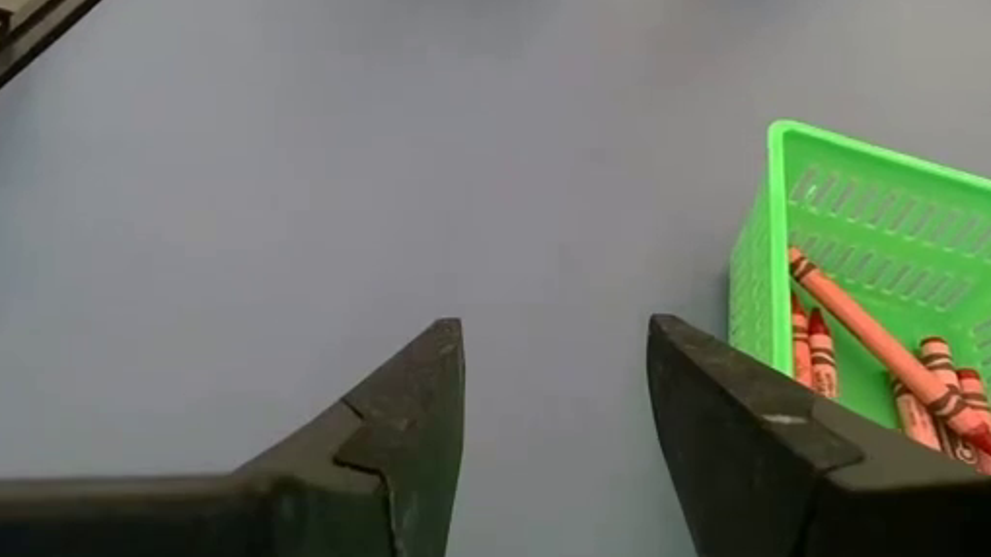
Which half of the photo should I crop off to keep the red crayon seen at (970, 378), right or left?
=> Left
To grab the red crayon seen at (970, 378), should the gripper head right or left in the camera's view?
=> Right
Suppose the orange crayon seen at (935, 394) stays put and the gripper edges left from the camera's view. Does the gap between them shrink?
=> No
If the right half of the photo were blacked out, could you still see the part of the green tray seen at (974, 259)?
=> No
